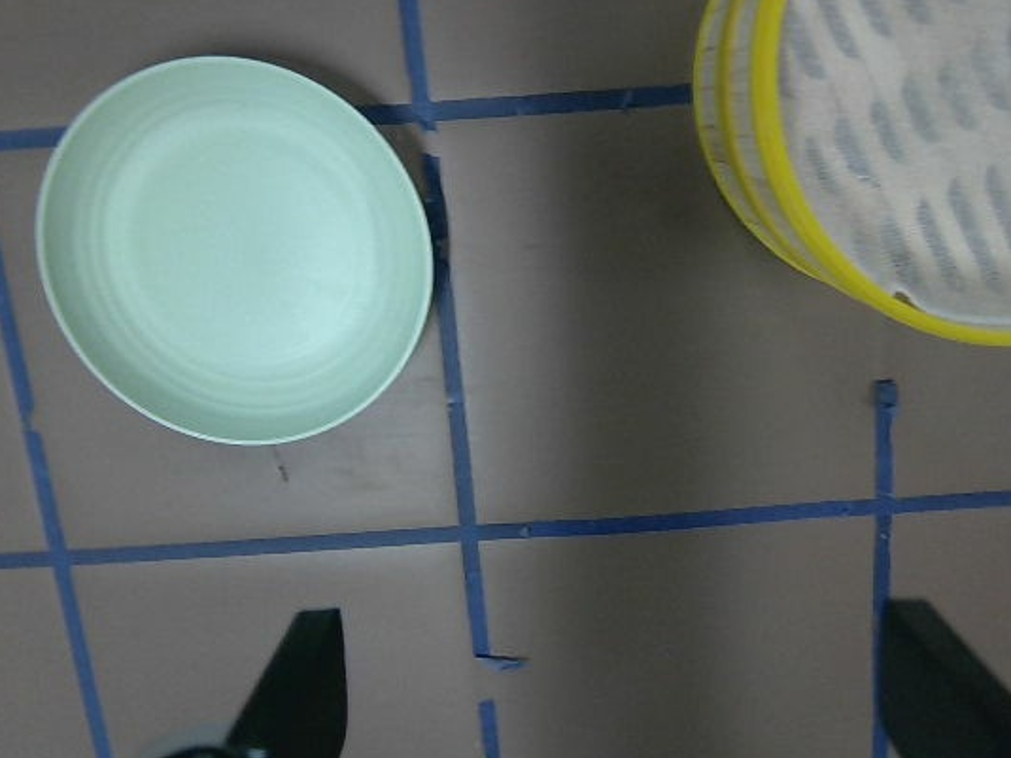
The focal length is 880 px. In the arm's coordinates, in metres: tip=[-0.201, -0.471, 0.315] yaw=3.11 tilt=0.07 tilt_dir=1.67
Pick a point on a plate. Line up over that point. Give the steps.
Plate: pixel (237, 246)
Spot straight below the gripper: (558, 311)
Offset right in the image ≈ -0.170 m
Offset up in the image ≈ 0.039 m
Image right, in the arm's axes = (cos(yaw), sin(yaw)) = (cos(3.11), sin(3.11)) = (-1.000, 0.032)
Image up, in the arm's axes = (-sin(yaw), cos(yaw)) = (-0.032, -1.000)
Move = offset right · image right + offset up · image up = -0.170 · (-1.000, 0.032) + 0.039 · (-0.032, -1.000) = (0.169, -0.044) m
Goal = tip + move = (-0.201, -0.471) + (0.169, -0.044) = (-0.032, -0.515) m
Length of the move = √(0.169² + (-0.044)²) = 0.175 m
Lined up already (within 0.02 m)? 0.175 ≥ 0.02, so no
